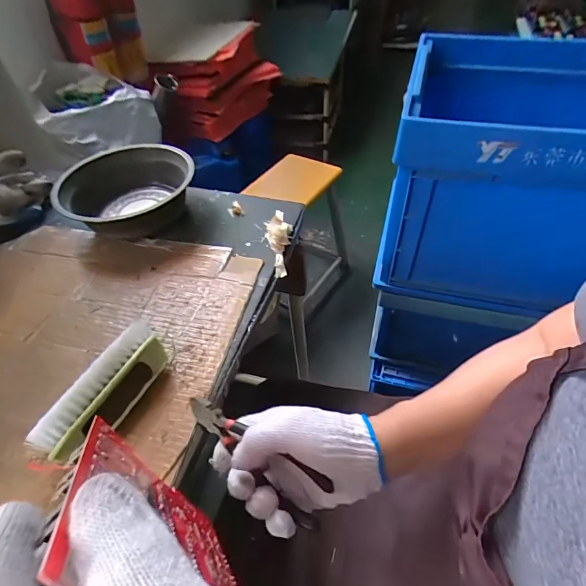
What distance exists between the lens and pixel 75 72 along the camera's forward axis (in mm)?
1005

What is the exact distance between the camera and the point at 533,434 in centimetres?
20.5

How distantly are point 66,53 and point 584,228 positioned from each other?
1280mm

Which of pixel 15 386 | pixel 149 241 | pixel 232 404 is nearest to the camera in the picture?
pixel 15 386

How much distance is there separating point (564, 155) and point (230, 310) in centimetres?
42.2

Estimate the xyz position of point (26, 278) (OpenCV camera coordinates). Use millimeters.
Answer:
(-347, -19, 477)

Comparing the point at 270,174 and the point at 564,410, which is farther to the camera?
the point at 270,174

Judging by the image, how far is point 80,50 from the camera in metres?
1.012

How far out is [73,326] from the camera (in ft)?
1.393

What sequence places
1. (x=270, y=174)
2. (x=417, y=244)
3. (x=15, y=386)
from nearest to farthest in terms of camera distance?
(x=15, y=386) < (x=417, y=244) < (x=270, y=174)

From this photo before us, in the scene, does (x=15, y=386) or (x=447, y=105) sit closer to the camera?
(x=15, y=386)

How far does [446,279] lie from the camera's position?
2.074 ft

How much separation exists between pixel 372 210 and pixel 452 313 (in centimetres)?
90.8

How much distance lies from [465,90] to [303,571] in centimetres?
79.9

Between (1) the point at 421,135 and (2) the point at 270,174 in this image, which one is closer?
(1) the point at 421,135

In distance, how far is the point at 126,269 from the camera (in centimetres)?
48.7

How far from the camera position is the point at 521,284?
597mm

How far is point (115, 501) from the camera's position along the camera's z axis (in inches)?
4.67

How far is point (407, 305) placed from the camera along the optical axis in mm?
699

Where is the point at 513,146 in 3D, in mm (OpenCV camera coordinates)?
(258, -171, 431)

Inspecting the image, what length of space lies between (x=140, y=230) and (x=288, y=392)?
688mm

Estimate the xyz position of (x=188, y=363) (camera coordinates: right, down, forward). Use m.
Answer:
(-0.110, 0.074, 0.385)

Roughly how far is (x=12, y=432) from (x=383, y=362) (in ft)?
2.332
